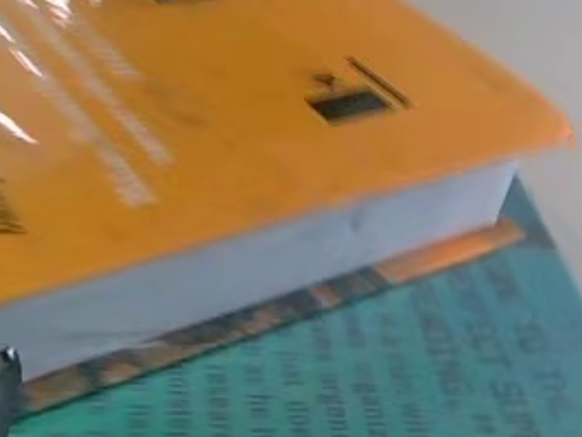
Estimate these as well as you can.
### Looking at this photo, what's the depth of pixel [554, 285] in m?
0.191 metres

### how far past pixel [95, 105] is pixel [303, 57], depth-wise
Report lengths in m.
0.029 metres

### How far is it from pixel [95, 105] over to pixel [554, 285] in m?
0.104 metres

### What's the distance from my viewpoint to pixel [307, 40] in m?
0.200 metres

### How far off is pixel [504, 350] from whoever took this picture in m?
0.165 metres

### depth from camera for pixel [342, 405]
Report lengths in m.
0.148 metres

### Let me check the distance from pixel [303, 57] to pixel [307, 40]. Report lengths in m.
0.009 metres

### Quick check: how far is pixel [504, 350] from pixel [342, 405] in m?
0.036 metres

